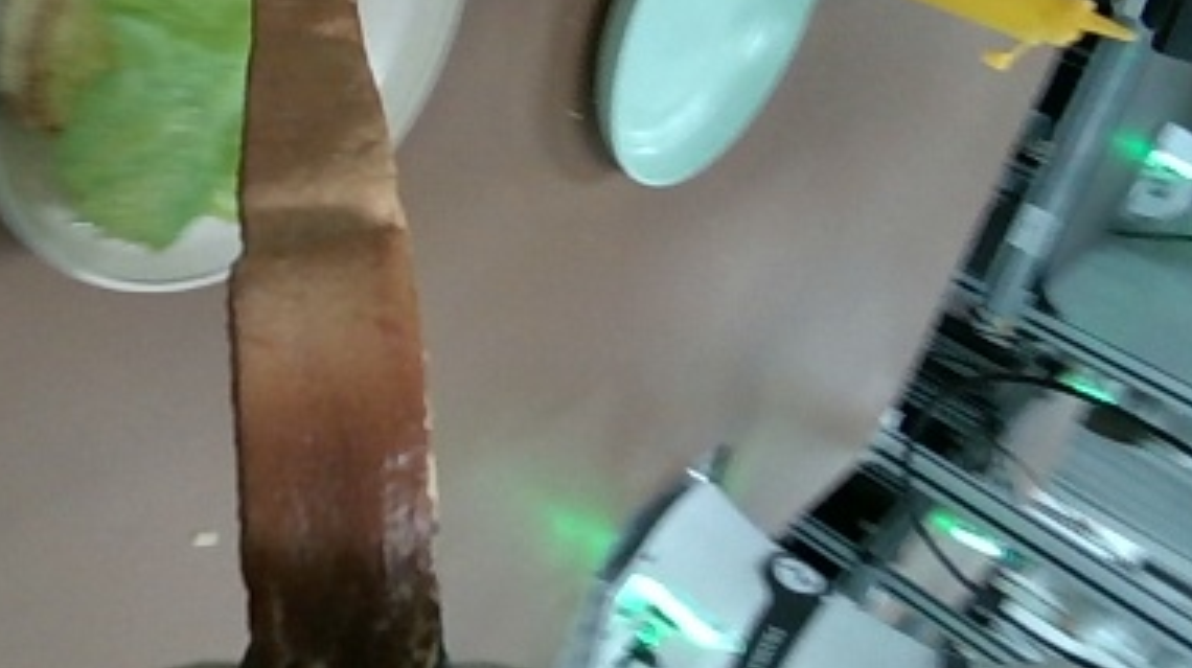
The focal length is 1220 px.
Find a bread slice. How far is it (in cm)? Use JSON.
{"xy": [337, 478], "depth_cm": 12.6}
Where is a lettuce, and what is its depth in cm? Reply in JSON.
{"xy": [149, 155], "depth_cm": 33.3}
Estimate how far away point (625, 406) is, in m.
0.883
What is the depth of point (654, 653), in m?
1.020
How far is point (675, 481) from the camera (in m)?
1.059
